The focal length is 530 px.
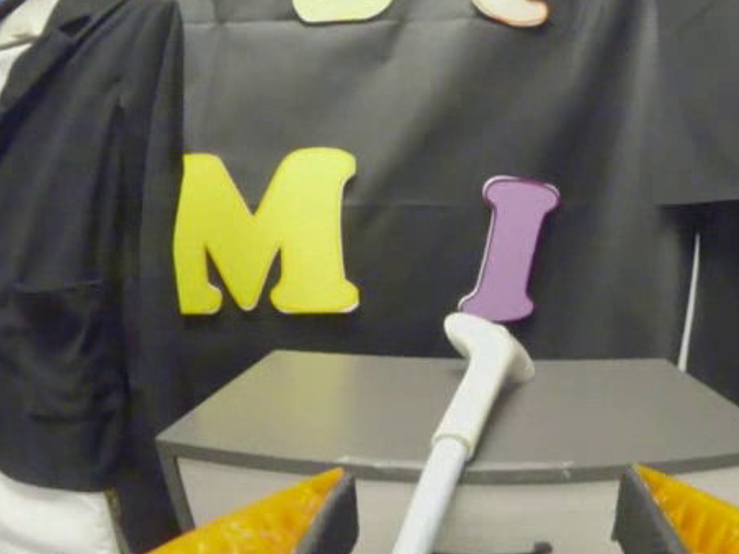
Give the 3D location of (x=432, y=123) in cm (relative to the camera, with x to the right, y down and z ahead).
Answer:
(9.8, -29.8, 85.5)

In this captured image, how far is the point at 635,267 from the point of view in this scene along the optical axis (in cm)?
81.8

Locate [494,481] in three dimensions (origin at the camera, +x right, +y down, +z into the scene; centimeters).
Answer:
(8.4, 17.2, 35.0)

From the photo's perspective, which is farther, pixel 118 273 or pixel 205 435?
pixel 118 273

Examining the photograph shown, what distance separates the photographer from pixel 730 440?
1.112ft

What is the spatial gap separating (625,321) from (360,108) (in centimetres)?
62.8

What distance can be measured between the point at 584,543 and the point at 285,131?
2.684 feet

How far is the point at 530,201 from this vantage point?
0.861 meters

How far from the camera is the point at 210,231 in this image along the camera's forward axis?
0.888 m

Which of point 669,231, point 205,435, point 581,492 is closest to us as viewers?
point 581,492

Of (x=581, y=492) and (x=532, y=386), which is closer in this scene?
(x=581, y=492)

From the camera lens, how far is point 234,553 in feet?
0.334

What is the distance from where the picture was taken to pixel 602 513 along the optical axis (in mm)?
338

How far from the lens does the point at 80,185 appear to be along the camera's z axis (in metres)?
0.465

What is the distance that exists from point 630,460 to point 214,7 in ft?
3.459

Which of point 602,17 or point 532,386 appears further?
point 602,17

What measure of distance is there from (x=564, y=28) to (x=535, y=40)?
0.066 m

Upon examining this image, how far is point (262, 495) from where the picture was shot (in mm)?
381

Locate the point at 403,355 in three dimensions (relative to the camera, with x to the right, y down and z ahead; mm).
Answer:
(56, 158, 921)

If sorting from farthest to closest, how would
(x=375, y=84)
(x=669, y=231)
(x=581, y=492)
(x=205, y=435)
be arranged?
(x=375, y=84)
(x=669, y=231)
(x=205, y=435)
(x=581, y=492)

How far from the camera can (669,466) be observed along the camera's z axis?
325 millimetres

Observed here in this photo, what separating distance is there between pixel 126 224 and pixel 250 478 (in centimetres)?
30.3

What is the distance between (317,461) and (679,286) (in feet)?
2.330
